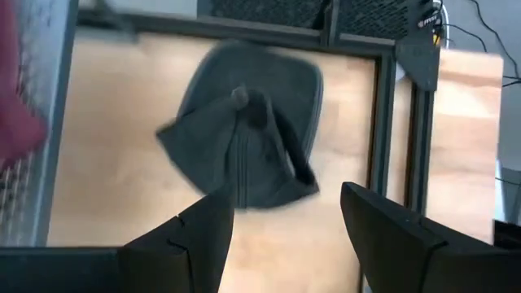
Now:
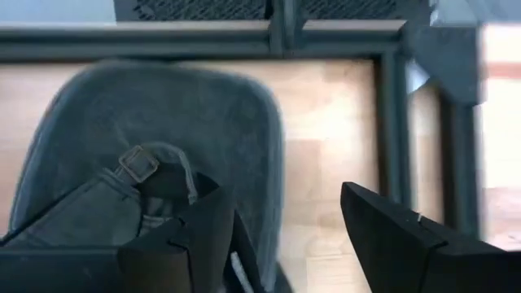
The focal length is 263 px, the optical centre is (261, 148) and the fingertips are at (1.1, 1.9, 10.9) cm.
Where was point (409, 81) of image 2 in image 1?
[394, 74]
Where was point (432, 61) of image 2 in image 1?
[408, 64]
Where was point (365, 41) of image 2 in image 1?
[373, 49]
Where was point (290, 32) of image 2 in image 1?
[332, 38]
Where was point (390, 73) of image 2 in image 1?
[385, 69]
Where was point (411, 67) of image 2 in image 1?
[396, 66]
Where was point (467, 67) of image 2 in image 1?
[429, 70]
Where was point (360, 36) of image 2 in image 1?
[370, 45]
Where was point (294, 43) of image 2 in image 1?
[333, 45]
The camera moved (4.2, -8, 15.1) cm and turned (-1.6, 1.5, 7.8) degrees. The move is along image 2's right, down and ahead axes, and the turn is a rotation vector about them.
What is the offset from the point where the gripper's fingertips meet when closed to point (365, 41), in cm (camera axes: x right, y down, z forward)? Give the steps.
Same point in image 1: (373, 49)
Lens distortion: small
Without the rotation = (373, 49) rotated by (1.6, -1.5, -7.8) degrees = (351, 28)
Disparity in x = 351 - 365 = -14 px
Pixels from centre = 351 - 261 = 90 px
Depth = (focal length · move right - pixels from centre · move ahead) / disparity = (263 · 4.2 - 90 · 15.1) / (-14) = (1104.6 - 1359) / (-14) = -254.4 / (-14) = 18.2 cm
Right of the camera = (x - centre x) · depth / focal length = (365 - 261) · 18.2 / 263 = 7.2 cm
Down from the camera = (y - centre y) · depth / focal length = (41 - 148) · 18.2 / 263 = -7.4 cm
From the fingertips = (right, down, depth) - fingertips = (7.2, -7.4, 18.2) - (1.1, 1.9, 10.9) = (6.1, -9.3, 7.3) cm
Would the fingertips close on that exact spot? no
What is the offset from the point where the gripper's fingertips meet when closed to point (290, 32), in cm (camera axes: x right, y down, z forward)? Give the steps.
Same point in image 1: (332, 38)
Lens distortion: small, but the shift is too small to rely on once the turn is undone
Depth by eye ≈ 18.1 cm
Right of the camera = (x - centre x) · depth / focal length = (290 - 261) · 18.1 / 263 = 2.0 cm
Down from the camera = (y - centre y) · depth / focal length = (32 - 148) · 18.1 / 263 = -8.0 cm
From the fingertips = (right, down, depth) - fingertips = (2.0, -8.0, 18.1) - (1.1, 1.9, 10.9) = (0.9, -9.9, 7.2) cm
Would the fingertips close on that exact spot? no
